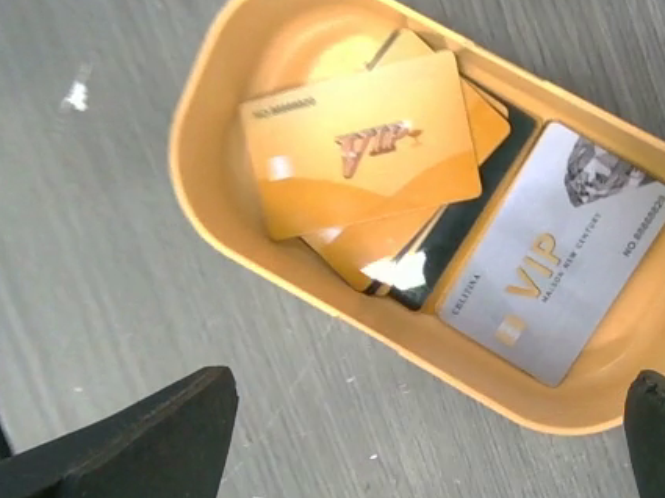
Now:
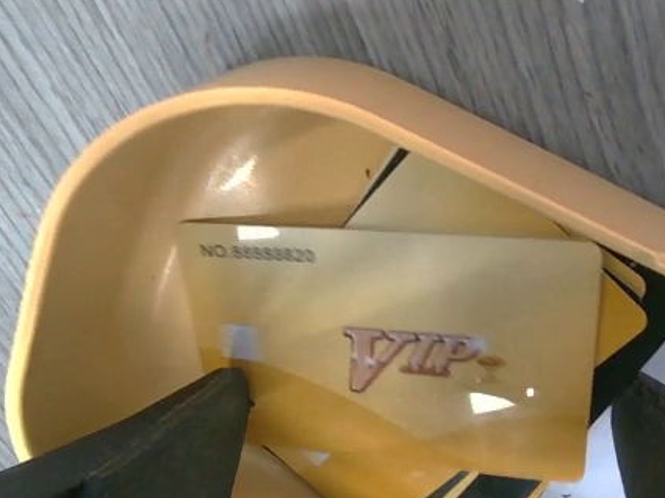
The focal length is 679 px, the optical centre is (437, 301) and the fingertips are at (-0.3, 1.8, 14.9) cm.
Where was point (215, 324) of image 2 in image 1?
[265, 161]
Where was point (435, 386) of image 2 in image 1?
[390, 158]
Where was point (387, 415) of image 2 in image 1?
[367, 187]
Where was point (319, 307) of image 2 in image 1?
[321, 130]
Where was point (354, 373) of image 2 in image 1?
[345, 166]
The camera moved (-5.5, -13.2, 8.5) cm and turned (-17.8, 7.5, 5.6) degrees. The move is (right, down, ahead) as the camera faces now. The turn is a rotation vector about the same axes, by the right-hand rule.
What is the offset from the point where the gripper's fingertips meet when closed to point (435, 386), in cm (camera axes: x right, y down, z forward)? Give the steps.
Same point in image 1: (390, 158)
Lens distortion: small
Corrected for the turn = (390, 158) rotated by (17.8, -7.5, -5.6) degrees = (260, -81)
Parallax in y = -81 − 386 = -467 px
Pixels from centre = -81 − 301 = -382 px
Depth = (focal length × move down − pixels from centre × move ahead) / parallax = (679 × (-13.2) − (-382) × 8.5) / (-467) = (-8962.8 − (-3247)) / (-467) = -5715.8 / (-467) = 12.2 cm
Right of the camera = (x − centre x) × depth / focal length = (435 − 437) × 12.2 / 679 = 0.0 cm
Down from the camera = (y − centre y) × depth / focal length = (386 − 301) × 12.2 / 679 = 1.5 cm
Offset = (right, down, depth) − fingertips = (0.0, 1.5, 12.2) − (-0.3, 1.8, 14.9) = (0.3, -0.3, -2.7) cm
Between the fingers? no
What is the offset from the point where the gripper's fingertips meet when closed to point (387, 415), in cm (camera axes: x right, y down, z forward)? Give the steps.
Same point in image 1: (367, 187)
Lens distortion: small
Corrected for the turn = (367, 187) rotated by (17.8, -7.5, -5.6) degrees = (238, -42)
Parallax in y = -42 − 415 = -457 px
Pixels from centre = -42 − 301 = -343 px
Depth = (focal length × move down − pixels from centre × move ahead) / parallax = (679 × (-13.2) − (-343) × 8.5) / (-457) = (-8962.8 − (-2915.5)) / (-457) = -6047.3 / (-457) = 13.2 cm
Right of the camera = (x − centre x) × depth / focal length = (387 − 437) × 13.2 / 679 = -1.0 cm
Down from the camera = (y − centre y) × depth / focal length = (415 − 301) × 13.2 / 679 = 2.2 cm
Offset = (right, down, depth) − fingertips = (-1.0, 2.2, 13.2) − (-0.3, 1.8, 14.9) = (-0.7, 0.4, -1.7) cm
Between the fingers? maybe
